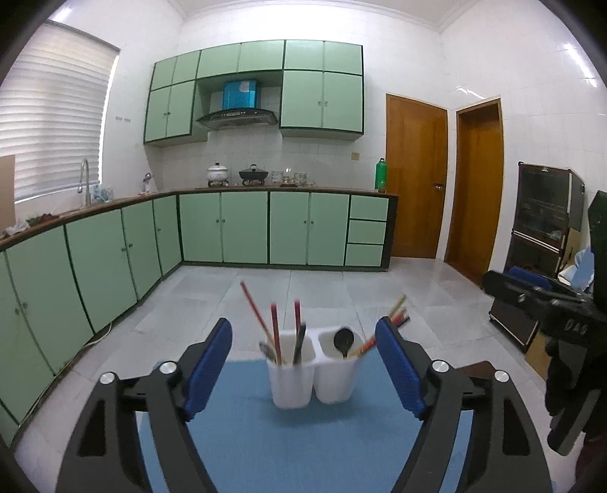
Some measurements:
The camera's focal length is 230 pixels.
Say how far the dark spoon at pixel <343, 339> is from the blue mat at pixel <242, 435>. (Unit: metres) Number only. 0.23
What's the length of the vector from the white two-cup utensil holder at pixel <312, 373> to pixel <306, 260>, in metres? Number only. 1.90
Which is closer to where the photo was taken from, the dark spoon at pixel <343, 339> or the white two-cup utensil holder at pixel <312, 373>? white two-cup utensil holder
